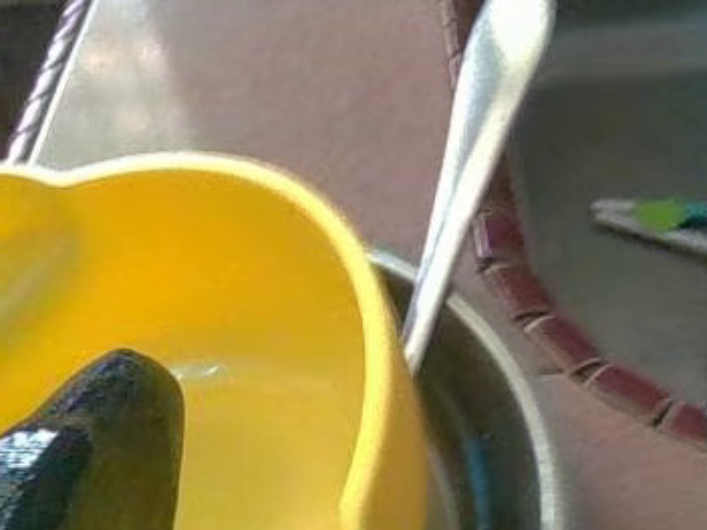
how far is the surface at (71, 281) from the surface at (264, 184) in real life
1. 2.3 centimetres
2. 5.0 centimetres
2
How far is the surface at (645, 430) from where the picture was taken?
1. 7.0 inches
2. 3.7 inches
1
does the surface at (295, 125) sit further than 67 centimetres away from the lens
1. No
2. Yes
1
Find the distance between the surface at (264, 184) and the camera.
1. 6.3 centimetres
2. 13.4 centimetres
2
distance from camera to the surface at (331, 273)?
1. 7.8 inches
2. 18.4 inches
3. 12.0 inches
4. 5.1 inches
4
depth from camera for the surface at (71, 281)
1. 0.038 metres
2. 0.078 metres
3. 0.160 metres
3
